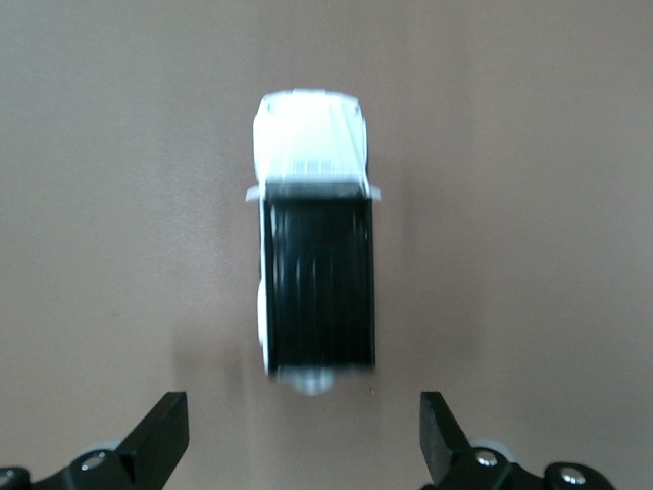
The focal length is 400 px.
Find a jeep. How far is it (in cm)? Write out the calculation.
Location: (314, 281)
Edge pixels: (260, 240), (372, 244)
Size in pixels = √((372 - 260)² + (244 - 240)²) = 112 px
Real size ≈ 3.9 cm
Depth = focal length · real size / size in pixels = 400 · 3.9 / 112 = 13.9 cm
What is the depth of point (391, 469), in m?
0.21
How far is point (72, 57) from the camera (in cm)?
18.5
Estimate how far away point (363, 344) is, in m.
0.14
